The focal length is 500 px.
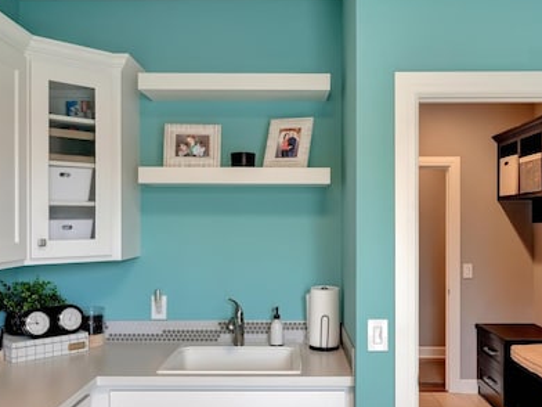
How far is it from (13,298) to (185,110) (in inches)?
46.2

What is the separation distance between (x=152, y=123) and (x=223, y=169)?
519 mm

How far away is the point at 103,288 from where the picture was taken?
2479mm

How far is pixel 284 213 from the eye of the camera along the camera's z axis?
8.09ft

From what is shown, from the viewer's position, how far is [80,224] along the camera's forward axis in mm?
2180

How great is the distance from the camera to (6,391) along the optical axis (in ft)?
5.66

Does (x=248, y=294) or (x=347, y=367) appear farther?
(x=248, y=294)

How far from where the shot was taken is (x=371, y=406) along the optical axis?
5.78 ft

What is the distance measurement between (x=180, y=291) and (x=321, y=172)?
927mm

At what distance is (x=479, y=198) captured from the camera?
4.28 metres

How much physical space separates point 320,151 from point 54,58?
1233 millimetres

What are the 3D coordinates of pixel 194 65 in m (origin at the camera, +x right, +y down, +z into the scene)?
(-0.38, -0.67, 2.50)

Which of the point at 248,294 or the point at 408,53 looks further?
the point at 248,294

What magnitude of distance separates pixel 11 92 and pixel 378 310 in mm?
1626

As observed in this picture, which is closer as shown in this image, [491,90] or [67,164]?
[491,90]

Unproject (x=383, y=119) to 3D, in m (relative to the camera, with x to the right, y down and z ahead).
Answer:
(0.41, -0.30, 1.81)

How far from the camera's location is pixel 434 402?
3.95 metres

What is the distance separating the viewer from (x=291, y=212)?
2466 mm

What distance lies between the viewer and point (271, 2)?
249 cm

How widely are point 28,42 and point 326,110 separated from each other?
1.32 meters

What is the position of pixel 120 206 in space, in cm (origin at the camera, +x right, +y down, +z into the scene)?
(-67, 2, 224)
